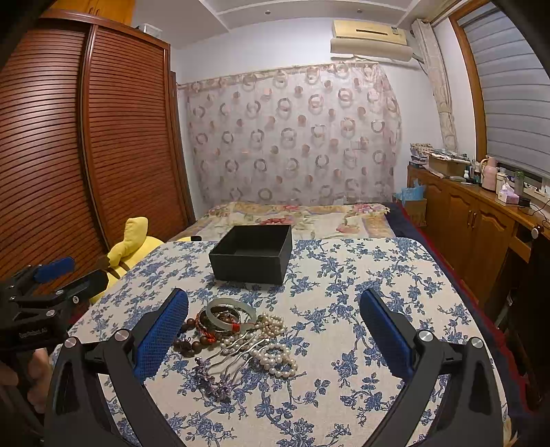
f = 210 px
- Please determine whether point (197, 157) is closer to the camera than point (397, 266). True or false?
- False.
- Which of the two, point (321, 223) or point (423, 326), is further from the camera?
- Point (321, 223).
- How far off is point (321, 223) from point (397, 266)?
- About 94.4 centimeters.
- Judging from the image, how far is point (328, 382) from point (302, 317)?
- About 10.8 centimeters.
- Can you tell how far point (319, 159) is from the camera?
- About 205.7 centimeters.
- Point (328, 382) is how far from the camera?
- About 18.1 centimeters.
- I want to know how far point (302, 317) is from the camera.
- About 27.8 centimeters.
